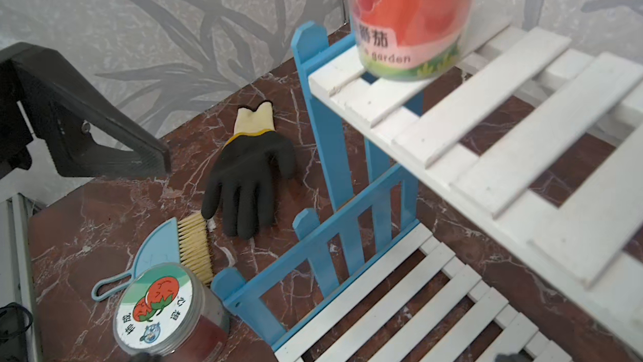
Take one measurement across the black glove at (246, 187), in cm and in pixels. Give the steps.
Actual size ≈ 18.5 cm
Edges: (226, 234), (274, 124)
Apparent size = √((274 − 226)² + (234 − 124)²) = 120 px
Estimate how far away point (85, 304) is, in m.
0.445
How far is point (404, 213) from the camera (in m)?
0.385
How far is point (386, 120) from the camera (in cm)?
16.0
